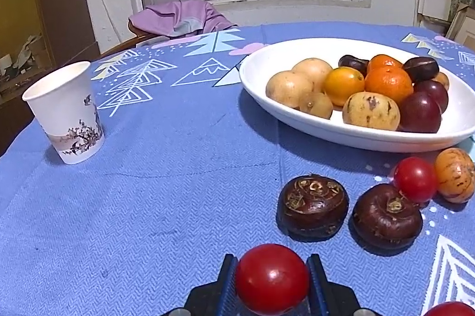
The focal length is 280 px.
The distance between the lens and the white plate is 23 cm.
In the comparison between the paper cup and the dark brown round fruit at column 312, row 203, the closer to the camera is the dark brown round fruit.
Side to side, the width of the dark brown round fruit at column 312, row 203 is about 4 cm.
